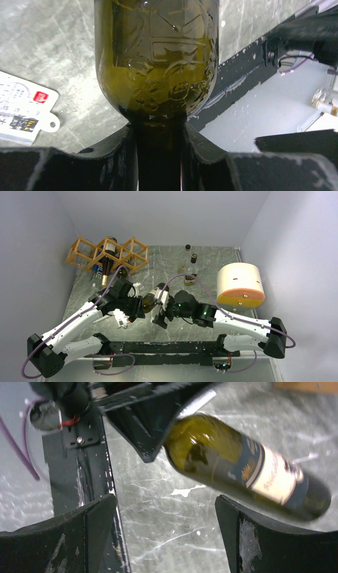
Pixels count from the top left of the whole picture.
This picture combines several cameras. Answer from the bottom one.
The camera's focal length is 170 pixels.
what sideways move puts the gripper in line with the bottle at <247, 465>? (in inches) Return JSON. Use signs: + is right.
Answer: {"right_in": 3.3}
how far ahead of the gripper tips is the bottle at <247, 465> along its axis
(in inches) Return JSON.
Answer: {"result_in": 1.7}
